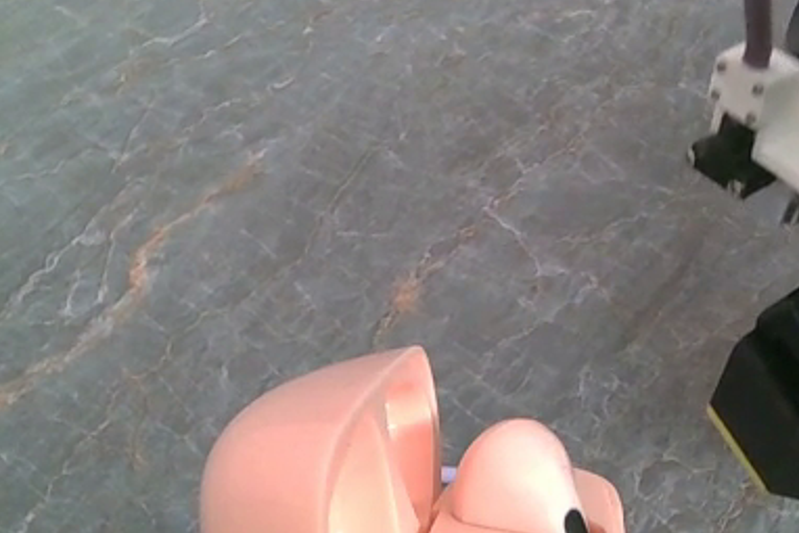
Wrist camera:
Is the seated pink earbud less broad than 3 cm?
Answer:
yep
Which side of the image would the lid move toward on its way to the seated pink earbud, the left or the right?
Answer:
right
